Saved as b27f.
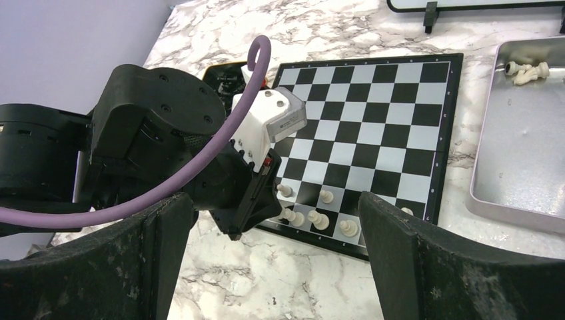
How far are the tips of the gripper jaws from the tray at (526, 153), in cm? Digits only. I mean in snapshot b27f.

31

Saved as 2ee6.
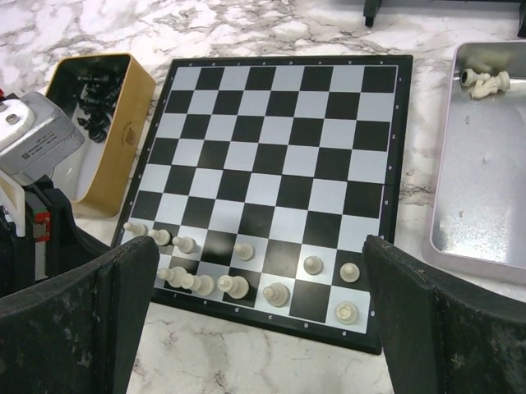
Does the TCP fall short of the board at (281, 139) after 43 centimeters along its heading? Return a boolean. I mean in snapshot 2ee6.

False

